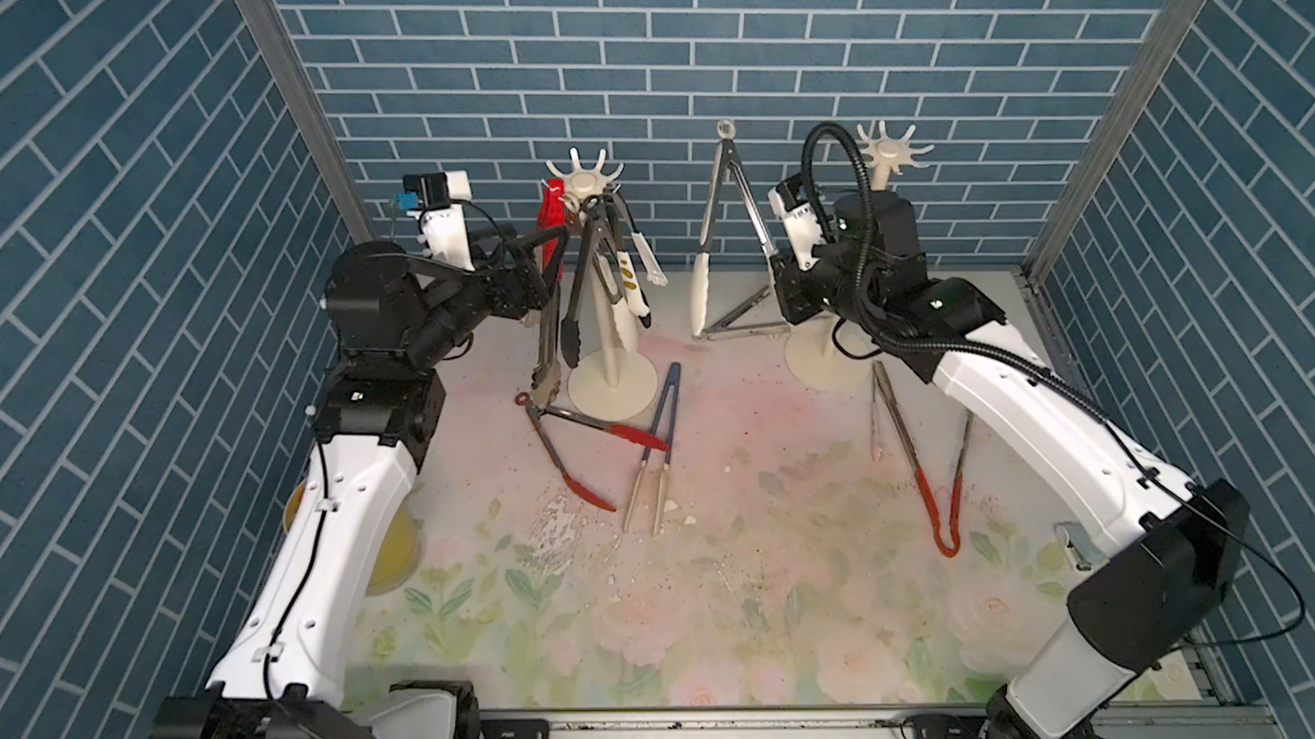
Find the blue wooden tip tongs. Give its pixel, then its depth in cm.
(674, 369), 108.4 cm
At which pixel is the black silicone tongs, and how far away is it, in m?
(603, 219), 0.758 m
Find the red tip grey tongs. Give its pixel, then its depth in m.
(639, 436), 1.004 m
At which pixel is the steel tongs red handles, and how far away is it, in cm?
(951, 547), 90.5 cm
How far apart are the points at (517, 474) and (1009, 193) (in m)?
0.91
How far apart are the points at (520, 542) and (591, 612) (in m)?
0.14
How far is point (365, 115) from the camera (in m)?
1.03
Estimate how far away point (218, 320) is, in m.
0.83
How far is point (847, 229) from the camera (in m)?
0.60
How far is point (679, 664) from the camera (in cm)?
81.9
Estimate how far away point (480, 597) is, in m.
0.87
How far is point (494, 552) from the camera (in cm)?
90.4
